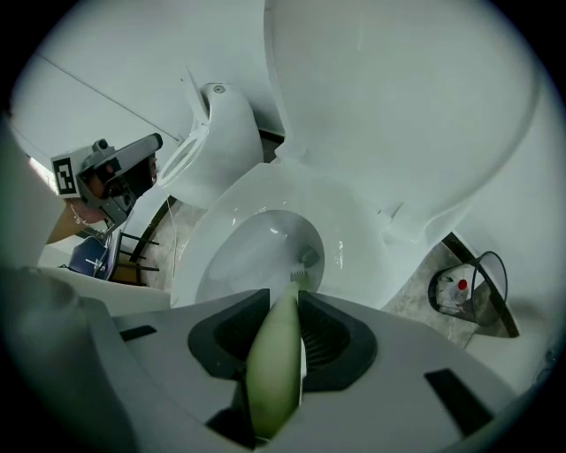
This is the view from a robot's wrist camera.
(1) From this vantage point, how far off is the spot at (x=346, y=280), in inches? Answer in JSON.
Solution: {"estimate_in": 6.9}
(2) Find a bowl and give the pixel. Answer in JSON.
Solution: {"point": [221, 264]}
